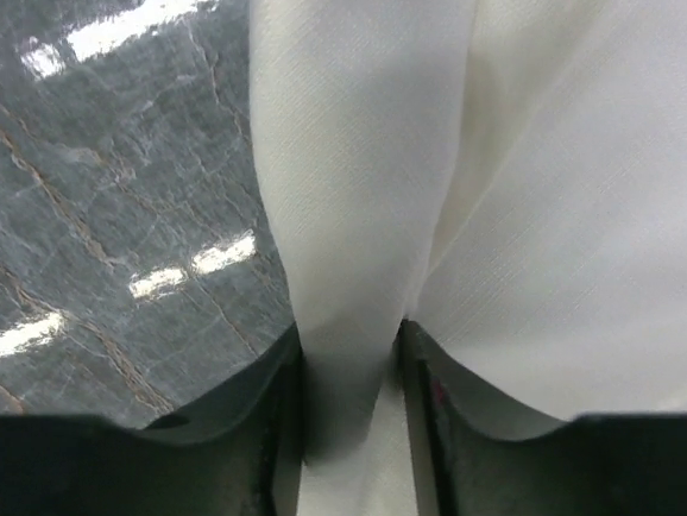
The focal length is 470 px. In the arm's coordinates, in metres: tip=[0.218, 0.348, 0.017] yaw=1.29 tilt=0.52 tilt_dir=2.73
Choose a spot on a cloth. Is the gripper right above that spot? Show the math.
Cloth: pixel (499, 164)
Spot straight below the gripper: (355, 332)
Gap right in the picture ≈ 0.042 m
Gap up in the picture ≈ 0.053 m
Picture right, in the arm's axes = (cos(yaw), sin(yaw)) = (cos(1.29), sin(1.29)) = (0.277, 0.961)
Picture up, in the arm's axes = (-sin(yaw), cos(yaw)) = (-0.961, 0.277)
Move = gap right × picture right + gap up × picture up = 0.042 × (0.277, 0.961) + 0.053 × (-0.961, 0.277) = (-0.039, 0.055) m
Target = tip + move = (0.218, 0.348) + (-0.039, 0.055) = (0.179, 0.403) m
Distance to move = √((-0.039)² + 0.055²) = 0.067 m
Lined up (within 0.02 m)? 0.067 ≥ 0.02, so no
